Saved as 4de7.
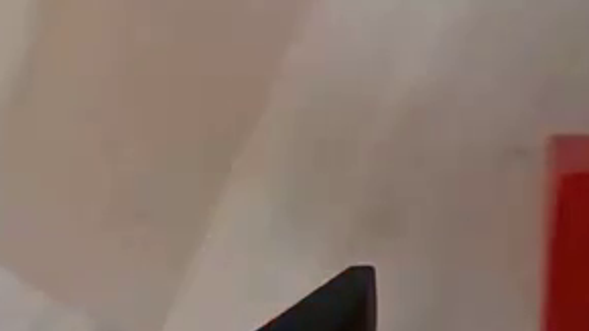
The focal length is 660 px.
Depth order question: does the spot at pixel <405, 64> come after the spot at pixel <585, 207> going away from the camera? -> Yes.
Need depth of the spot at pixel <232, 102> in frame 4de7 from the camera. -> ~13.1 cm.
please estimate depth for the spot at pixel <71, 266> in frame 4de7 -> ~15.1 cm.
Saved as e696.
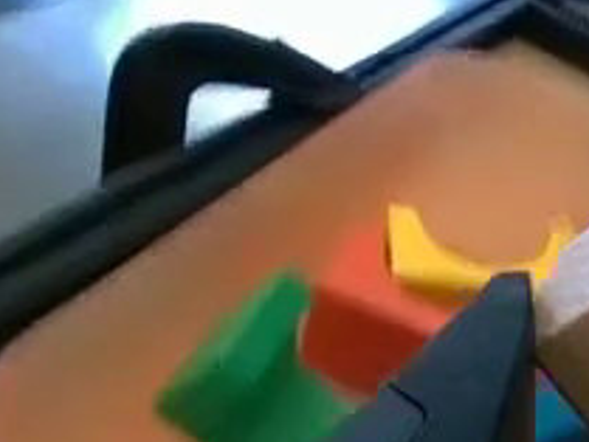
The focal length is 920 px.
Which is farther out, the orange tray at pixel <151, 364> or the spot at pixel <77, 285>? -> The spot at pixel <77, 285>.
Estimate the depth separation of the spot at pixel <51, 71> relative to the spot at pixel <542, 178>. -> ~151.7 cm.
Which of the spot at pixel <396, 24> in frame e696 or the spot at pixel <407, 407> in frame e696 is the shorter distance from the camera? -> The spot at pixel <407, 407> in frame e696.
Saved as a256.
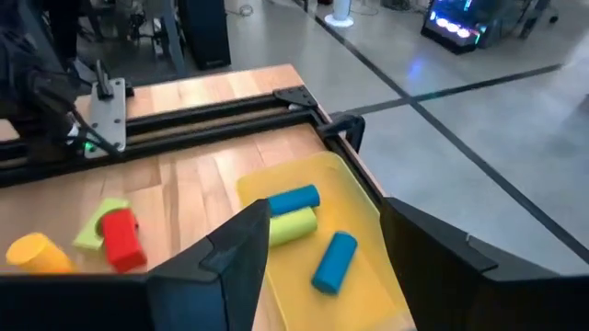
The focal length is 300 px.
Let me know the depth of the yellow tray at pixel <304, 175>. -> ~37.1 cm.
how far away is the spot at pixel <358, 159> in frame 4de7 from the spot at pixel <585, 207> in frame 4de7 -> ~5.0 cm.
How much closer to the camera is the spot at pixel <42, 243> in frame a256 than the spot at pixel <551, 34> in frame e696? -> 15.5 cm.
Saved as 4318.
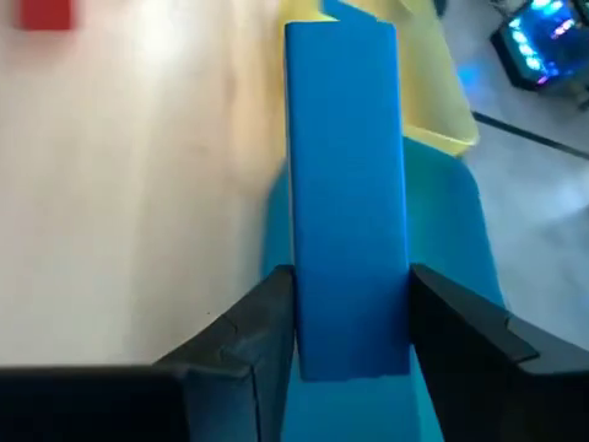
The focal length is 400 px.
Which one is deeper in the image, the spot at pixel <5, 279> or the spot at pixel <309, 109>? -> The spot at pixel <5, 279>.
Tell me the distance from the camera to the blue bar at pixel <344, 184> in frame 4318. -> ~9.5 cm.
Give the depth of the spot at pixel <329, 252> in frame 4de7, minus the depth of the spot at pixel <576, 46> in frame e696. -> -29.0 cm.
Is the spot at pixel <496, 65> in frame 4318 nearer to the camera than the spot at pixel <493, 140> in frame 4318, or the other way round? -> The spot at pixel <493, 140> in frame 4318.
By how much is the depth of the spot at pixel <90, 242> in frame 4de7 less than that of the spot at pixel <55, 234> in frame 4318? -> 4.5 cm.
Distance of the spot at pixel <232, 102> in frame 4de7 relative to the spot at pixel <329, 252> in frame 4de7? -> ~3.4 cm.
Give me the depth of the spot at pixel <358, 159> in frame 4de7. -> ~12.4 cm.
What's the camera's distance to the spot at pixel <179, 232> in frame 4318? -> ~22.2 cm.
